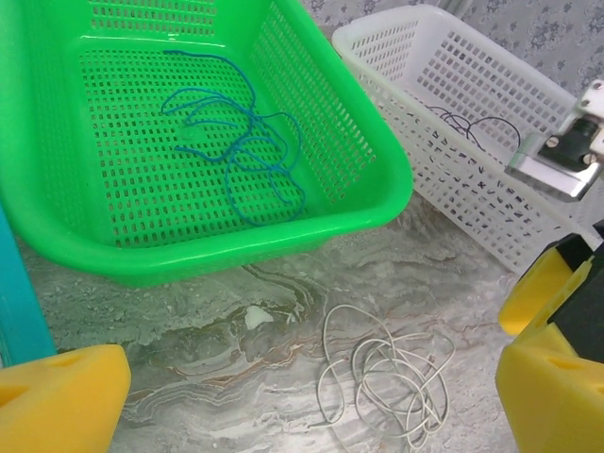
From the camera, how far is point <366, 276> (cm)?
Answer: 34.0 centimetres
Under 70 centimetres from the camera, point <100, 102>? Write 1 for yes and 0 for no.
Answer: 1
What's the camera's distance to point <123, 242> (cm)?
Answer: 28.1 centimetres
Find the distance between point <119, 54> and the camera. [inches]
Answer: 15.8 inches
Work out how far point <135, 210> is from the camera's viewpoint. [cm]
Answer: 29.9 centimetres
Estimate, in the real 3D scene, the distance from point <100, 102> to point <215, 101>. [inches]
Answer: 4.4 inches
